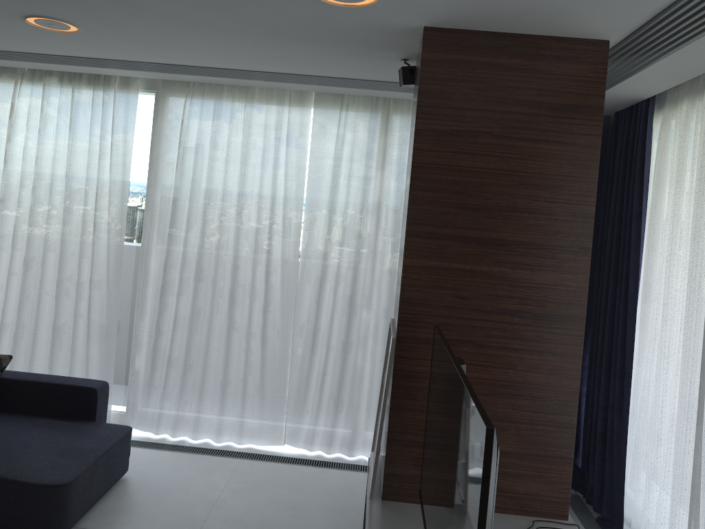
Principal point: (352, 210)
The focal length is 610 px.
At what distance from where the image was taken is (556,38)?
2601 millimetres

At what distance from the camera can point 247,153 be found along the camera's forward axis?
432cm

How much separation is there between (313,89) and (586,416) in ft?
9.53

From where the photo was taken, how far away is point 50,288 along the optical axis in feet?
14.7

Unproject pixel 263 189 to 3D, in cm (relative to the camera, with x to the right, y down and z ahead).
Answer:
(-64, -15, 434)

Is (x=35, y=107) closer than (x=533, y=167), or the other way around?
(x=533, y=167)

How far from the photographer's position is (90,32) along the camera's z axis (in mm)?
3234

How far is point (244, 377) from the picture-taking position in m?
4.32

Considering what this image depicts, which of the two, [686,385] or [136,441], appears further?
[136,441]

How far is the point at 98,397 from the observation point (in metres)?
3.79

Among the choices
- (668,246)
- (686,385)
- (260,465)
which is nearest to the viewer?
(686,385)

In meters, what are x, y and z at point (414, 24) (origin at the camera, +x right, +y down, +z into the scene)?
(0.27, -0.80, 2.62)

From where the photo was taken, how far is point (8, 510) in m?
2.93

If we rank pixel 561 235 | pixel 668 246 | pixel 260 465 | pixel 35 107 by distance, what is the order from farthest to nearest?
1. pixel 35 107
2. pixel 260 465
3. pixel 668 246
4. pixel 561 235

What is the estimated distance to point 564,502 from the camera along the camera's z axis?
101 inches

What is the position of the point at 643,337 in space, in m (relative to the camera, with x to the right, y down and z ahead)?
(1.69, 0.74, 3.54)

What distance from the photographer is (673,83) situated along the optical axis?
3.20 meters

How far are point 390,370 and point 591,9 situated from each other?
1.64 meters

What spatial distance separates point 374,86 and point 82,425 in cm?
274

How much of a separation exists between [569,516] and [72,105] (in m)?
4.06

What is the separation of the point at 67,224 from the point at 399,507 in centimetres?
316

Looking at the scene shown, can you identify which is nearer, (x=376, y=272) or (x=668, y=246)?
(x=668, y=246)

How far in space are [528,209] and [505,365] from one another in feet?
2.21
